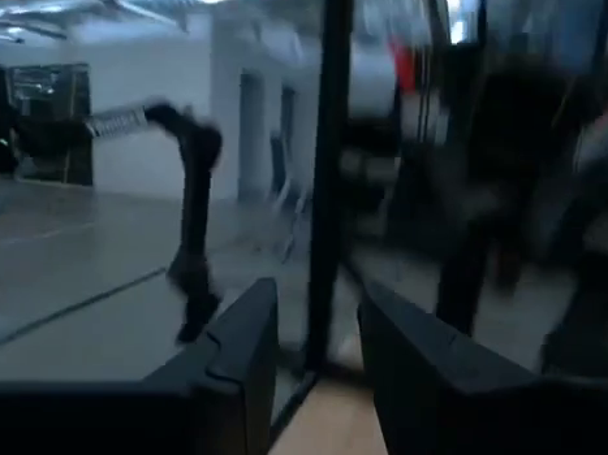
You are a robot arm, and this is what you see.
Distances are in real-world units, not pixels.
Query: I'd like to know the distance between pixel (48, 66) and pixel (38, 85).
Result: Somewhere around 0.26 metres.
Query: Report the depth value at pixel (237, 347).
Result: Close to 0.07 metres.
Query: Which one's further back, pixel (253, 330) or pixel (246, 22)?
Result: The more distant is pixel (246, 22).
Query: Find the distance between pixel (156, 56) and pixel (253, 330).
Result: It comes to 5.75 metres.
